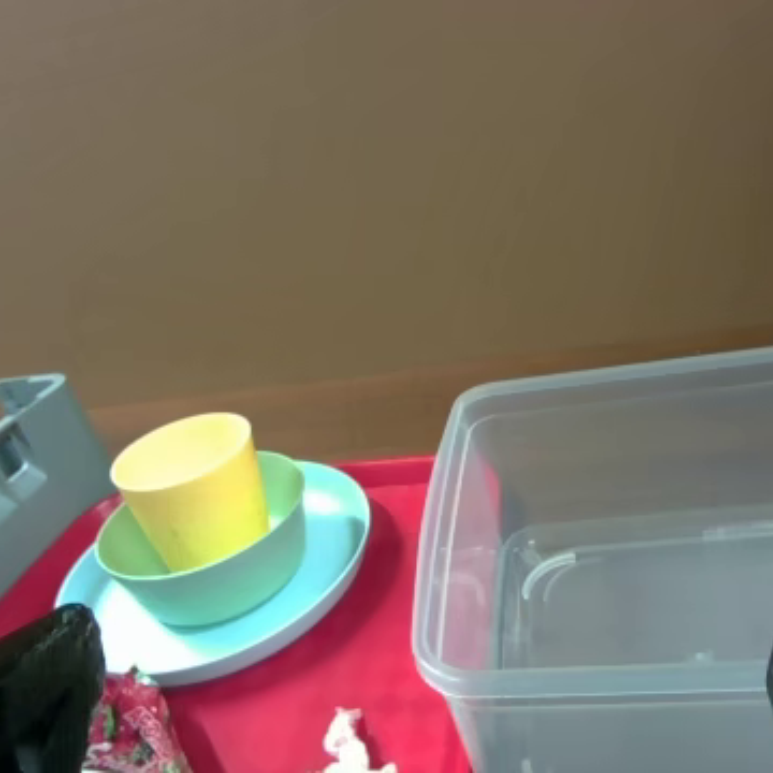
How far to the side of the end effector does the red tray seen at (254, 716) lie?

Left: 0.084 metres

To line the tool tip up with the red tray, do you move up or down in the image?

Down

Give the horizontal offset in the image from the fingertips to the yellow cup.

Left: 0.128 metres

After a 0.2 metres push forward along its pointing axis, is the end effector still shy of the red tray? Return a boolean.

False

